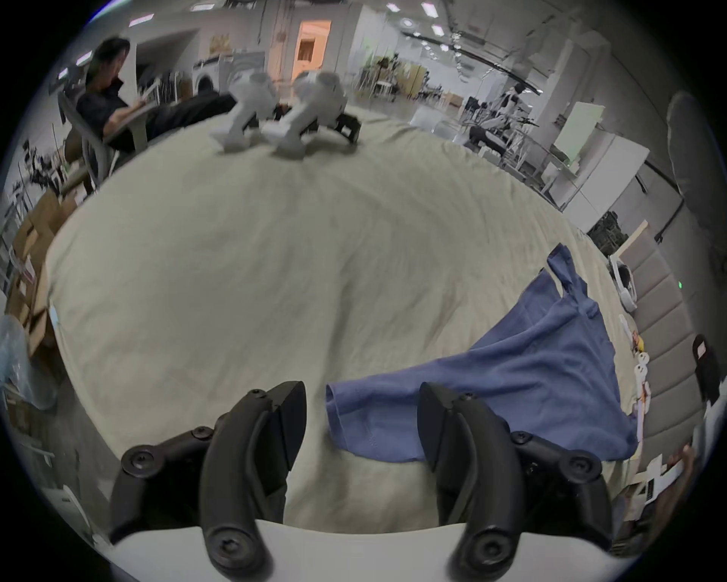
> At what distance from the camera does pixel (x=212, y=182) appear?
255 mm
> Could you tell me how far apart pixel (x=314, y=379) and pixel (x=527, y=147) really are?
4806 mm
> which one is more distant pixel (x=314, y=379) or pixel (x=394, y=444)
pixel (x=314, y=379)
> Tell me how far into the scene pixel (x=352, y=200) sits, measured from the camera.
275 mm
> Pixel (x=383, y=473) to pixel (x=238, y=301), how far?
188 mm
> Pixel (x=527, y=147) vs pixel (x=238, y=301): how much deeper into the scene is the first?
2430 mm
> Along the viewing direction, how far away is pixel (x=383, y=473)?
126 mm
